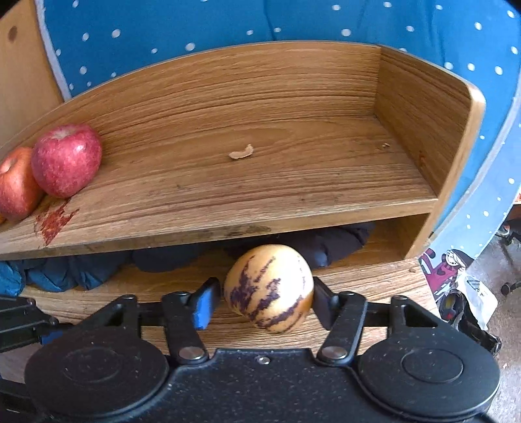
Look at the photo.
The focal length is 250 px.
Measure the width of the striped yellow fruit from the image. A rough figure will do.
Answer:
4 centimetres
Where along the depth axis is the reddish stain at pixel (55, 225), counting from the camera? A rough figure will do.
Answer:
14 centimetres
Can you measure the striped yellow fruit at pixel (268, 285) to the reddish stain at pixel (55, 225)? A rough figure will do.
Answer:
18 centimetres
